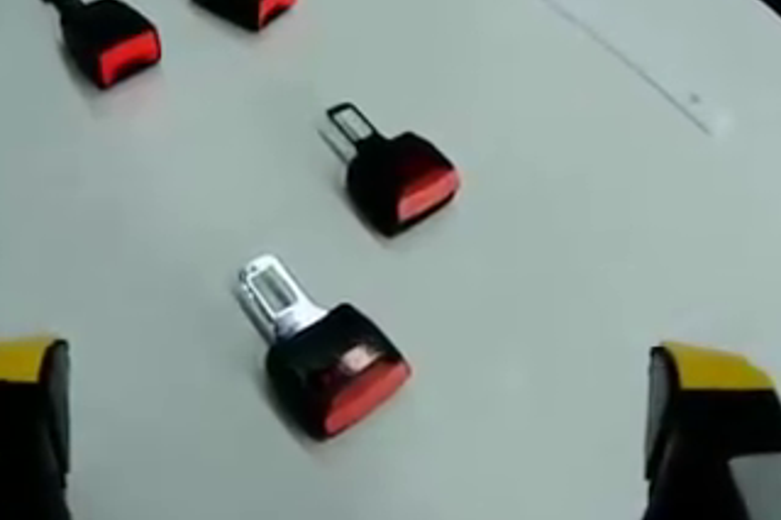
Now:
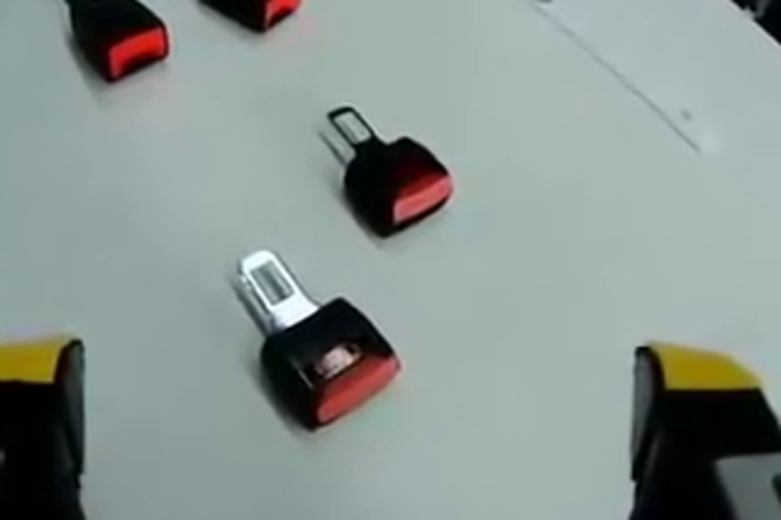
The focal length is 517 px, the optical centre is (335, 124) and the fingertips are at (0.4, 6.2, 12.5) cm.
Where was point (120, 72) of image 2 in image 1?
[113, 78]
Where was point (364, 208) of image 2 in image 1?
[368, 207]
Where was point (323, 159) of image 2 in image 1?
[324, 158]
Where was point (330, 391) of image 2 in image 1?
[338, 401]
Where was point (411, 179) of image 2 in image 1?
[415, 175]
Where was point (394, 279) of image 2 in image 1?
[401, 280]
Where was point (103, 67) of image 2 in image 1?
[95, 73]
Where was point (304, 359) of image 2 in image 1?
[310, 368]
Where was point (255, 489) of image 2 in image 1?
[263, 501]
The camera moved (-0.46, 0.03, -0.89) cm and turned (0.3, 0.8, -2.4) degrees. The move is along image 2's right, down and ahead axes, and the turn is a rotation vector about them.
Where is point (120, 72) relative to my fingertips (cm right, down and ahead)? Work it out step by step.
In image 1: (113, 78)
Lens distortion: too large to triangulate
Depth ≈ 31.4 cm
Right of the camera ≈ -14.0 cm
Down from the camera ≈ -3.4 cm
From the fingertips = (right, down, depth) - fingertips = (-14.0, -3.4, 31.4) - (0.4, 6.2, 12.5) = (-14.4, -9.6, 18.9) cm
Between the fingers? no
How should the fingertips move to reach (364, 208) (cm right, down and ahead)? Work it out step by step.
In image 1: (368, 207)
Lens distortion: small
With the camera's turn undone = (368, 207) rotated by (-0.3, -0.8, 2.4) degrees = (357, 211)
Parallax in x = 357 - 364 = -7 px, too small to triangulate
Depth ≈ 27.8 cm
Right of the camera = (x - centre x) · depth / focal length = (364 - 335) · 27.8 / 517 = 1.6 cm
Down from the camera = (y - centre y) · depth / focal length = (208 - 124) · 27.8 / 517 = 4.5 cm
From the fingertips = (right, down, depth) - fingertips = (1.6, 4.5, 27.8) - (0.4, 6.2, 12.5) = (1.2, -1.7, 15.3) cm
Between the fingers? no
